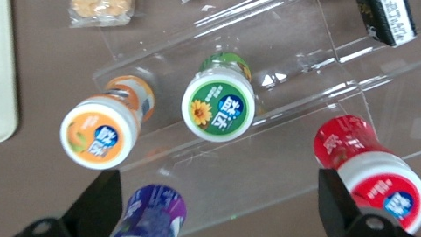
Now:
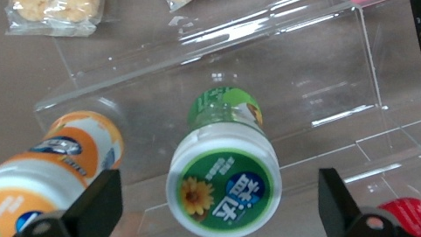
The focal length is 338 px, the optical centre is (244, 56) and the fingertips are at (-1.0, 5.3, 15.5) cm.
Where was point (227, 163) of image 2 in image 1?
[218, 89]
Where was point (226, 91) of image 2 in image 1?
[223, 55]
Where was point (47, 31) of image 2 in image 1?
[97, 23]
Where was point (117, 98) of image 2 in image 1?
[148, 66]
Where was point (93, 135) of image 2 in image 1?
[134, 89]
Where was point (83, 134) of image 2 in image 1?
[127, 87]
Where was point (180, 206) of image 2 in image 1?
[191, 119]
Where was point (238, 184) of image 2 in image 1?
[226, 103]
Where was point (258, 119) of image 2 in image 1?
[246, 73]
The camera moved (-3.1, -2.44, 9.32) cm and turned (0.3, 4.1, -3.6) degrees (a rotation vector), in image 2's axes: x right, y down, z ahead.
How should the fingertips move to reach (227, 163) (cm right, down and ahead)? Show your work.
Same point in image 1: (218, 89)
Lens distortion: small
With the camera's turn undone = (218, 89) rotated by (-0.3, -4.1, 3.6) degrees = (191, 89)
Shift in y = 89 - 163 = -74 px
Pixels from centre = 89 - 56 = 33 px
Depth = (focal length * move down - pixels from centre * move ahead) / shift = (338 * (-2.44) - 33 * 9.32) / (-74) = (-824.72 - 307.56) / (-74) = -1132.28 / (-74) = 15.3 cm
Right of the camera = (x - centre x) * depth / focal length = (227 - 244) * 15.3 / 338 = -0.8 cm
Down from the camera = (y - centre y) * depth / focal length = (163 - 56) * 15.3 / 338 = 4.8 cm
From the fingertips = (right, down, depth) - fingertips = (-0.8, 4.8, 15.3) - (-1.0, 5.3, 15.5) = (0.2, -0.5, -0.2) cm
Is that point where the fingertips would close? yes
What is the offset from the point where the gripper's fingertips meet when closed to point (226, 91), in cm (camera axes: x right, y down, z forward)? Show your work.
Same point in image 1: (223, 55)
Lens distortion: small
With the camera's turn undone = (223, 55) rotated by (-0.3, -4.1, 3.6) degrees = (199, 55)
Shift in y = 55 - 91 = -36 px
Pixels from centre = 55 - 56 = -1 px
Depth = (focal length * move down - pixels from centre * move ahead) / shift = (338 * (-2.44) - (-1) * 9.32) / (-36) = (-824.72 - (-9.32)) / (-36) = -815.4 / (-36) = 22.6 cm
Right of the camera = (x - centre x) * depth / focal length = (226 - 244) * 22.6 / 338 = -1.2 cm
Down from the camera = (y - centre y) * depth / focal length = (91 - 56) * 22.6 / 338 = 2.3 cm
From the fingertips = (right, down, depth) - fingertips = (-1.2, 2.3, 22.6) - (-1.0, 5.3, 15.5) = (-0.2, -3.0, 7.1) cm
Is that point where the fingertips would close? no
